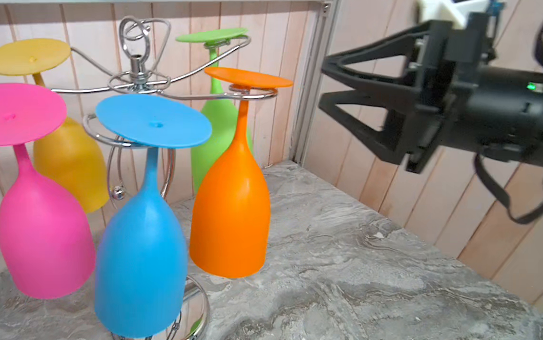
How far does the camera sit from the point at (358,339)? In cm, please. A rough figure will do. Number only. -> 48
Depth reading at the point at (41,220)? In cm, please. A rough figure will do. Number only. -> 23
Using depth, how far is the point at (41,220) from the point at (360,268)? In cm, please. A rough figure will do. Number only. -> 53
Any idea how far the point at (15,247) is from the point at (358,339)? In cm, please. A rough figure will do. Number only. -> 46
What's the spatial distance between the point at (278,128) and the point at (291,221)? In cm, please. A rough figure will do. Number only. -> 28
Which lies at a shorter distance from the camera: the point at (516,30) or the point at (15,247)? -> point at (15,247)
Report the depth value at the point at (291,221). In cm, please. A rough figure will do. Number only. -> 69
